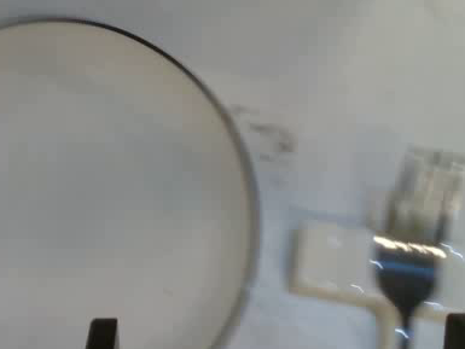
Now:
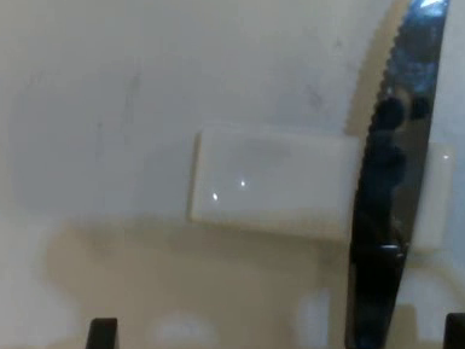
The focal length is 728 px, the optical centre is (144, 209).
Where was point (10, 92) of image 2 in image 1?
out of view
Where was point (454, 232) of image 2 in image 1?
out of view
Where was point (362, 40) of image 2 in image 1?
out of view
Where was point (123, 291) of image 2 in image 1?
out of view
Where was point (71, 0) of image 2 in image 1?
out of view
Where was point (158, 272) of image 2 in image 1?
out of view
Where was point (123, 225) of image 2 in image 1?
out of view
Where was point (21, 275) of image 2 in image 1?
out of view
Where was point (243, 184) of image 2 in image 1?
out of view
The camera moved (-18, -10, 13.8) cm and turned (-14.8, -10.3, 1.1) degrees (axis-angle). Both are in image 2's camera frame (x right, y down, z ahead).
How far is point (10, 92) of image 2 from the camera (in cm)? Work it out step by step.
Same point in image 1: out of view, so can't triangulate
Depth ≈ 25.9 cm
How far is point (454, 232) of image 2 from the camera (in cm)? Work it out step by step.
Same point in image 1: out of view, so can't triangulate
Depth ≈ 22.5 cm
